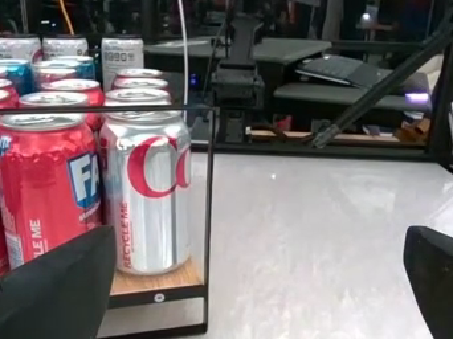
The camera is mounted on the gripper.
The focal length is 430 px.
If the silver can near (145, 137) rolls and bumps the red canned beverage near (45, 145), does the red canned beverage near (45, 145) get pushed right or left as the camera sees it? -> left
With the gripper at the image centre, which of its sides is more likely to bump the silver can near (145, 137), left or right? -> left
